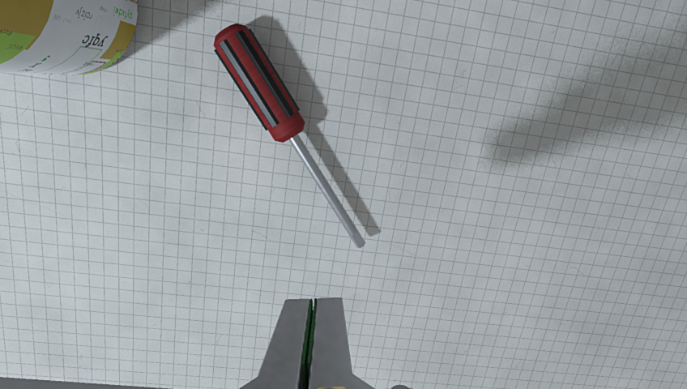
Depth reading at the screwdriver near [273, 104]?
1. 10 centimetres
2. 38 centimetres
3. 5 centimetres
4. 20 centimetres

4

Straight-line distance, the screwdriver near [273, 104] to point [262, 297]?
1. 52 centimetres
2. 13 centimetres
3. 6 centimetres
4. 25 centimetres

2

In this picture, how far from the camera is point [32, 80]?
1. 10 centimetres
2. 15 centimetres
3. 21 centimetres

3

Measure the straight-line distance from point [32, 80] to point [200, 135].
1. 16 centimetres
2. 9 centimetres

2

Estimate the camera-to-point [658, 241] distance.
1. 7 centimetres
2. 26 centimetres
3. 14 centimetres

2

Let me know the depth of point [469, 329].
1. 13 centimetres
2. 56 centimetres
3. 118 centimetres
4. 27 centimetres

4

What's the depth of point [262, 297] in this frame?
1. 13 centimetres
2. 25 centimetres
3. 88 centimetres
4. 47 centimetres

2

